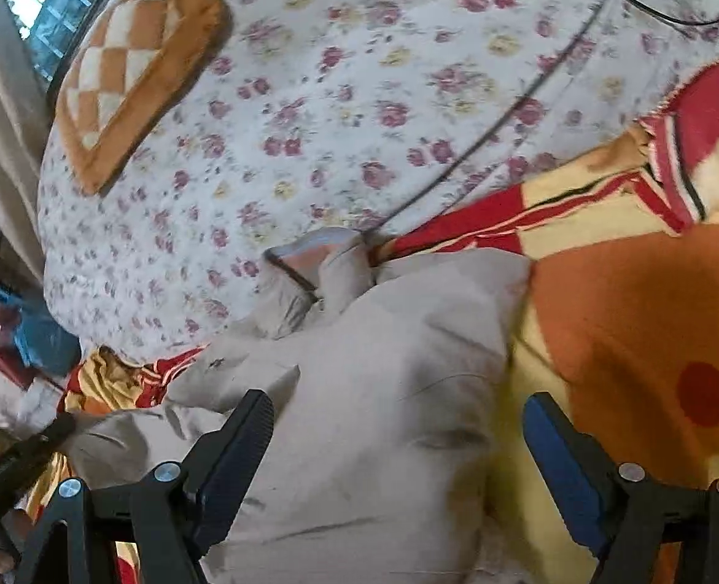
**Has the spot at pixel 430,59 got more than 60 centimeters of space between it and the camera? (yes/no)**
no

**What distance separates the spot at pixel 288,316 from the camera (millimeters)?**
378 millimeters

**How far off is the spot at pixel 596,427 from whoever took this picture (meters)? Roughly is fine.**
0.14 meters

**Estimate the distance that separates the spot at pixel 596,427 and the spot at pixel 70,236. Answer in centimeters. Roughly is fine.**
86 centimeters

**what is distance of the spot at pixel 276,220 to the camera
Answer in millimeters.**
400 millimeters

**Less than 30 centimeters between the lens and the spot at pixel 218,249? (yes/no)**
no

